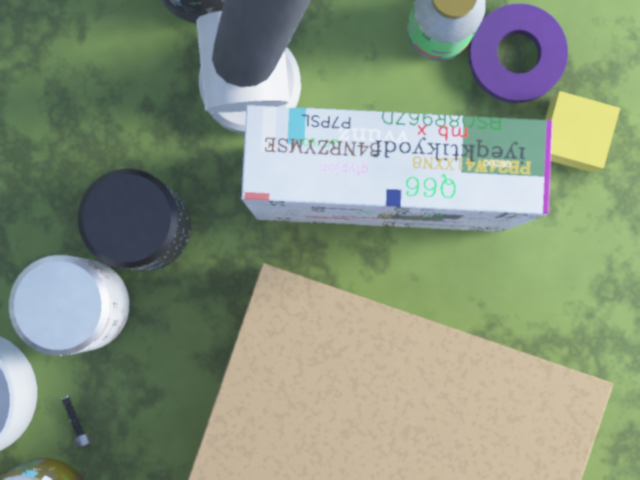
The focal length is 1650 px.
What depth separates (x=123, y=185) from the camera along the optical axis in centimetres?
108.7

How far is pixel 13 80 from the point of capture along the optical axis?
121.2 centimetres

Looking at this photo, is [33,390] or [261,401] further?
[33,390]

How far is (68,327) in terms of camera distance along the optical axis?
1084 mm

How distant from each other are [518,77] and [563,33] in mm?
46

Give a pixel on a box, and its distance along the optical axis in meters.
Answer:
[395, 168], 0.957 meters

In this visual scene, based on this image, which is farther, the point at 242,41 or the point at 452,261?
the point at 452,261

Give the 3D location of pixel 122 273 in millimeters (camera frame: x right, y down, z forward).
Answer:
(-144, 24, 1207)

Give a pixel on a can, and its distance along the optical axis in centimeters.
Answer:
[133,221], 108.6 centimeters

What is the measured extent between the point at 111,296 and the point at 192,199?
0.435ft

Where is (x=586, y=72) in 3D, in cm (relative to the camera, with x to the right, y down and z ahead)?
(19.5, -12.3, 121.2)

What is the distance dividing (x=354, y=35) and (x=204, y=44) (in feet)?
0.582

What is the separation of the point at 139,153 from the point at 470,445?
0.323m

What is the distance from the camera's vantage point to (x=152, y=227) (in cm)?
108.6

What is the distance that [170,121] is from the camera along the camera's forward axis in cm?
121.1

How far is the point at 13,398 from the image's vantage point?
3.659ft

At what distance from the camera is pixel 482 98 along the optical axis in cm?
121.1

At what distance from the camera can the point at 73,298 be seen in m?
1.084
